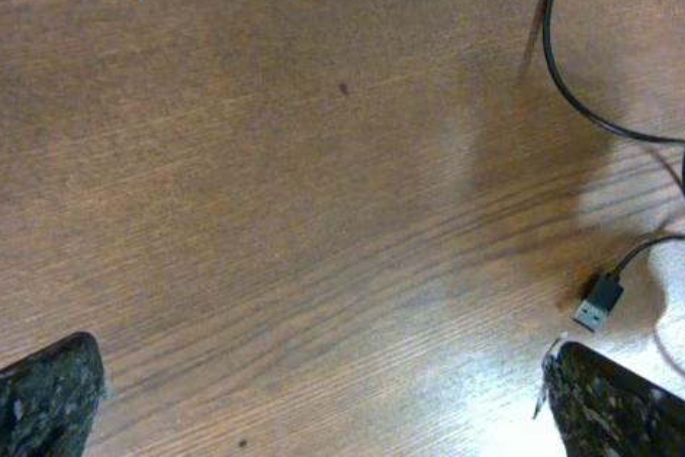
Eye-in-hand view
(1) Along the approach vector, what's the offset from the TCP to the plug?
Solution: Approximately 12.2 cm.
